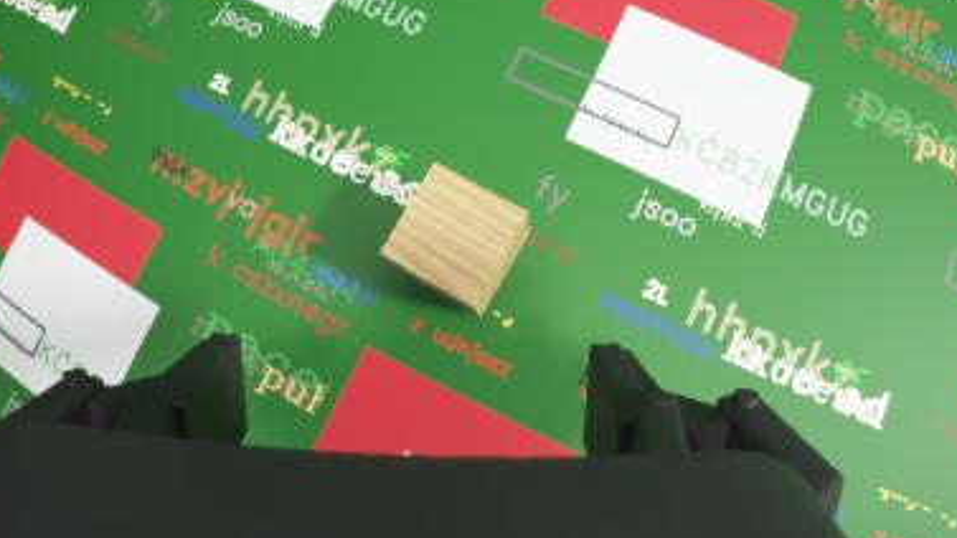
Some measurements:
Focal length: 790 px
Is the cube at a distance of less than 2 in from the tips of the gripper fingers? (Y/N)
N.
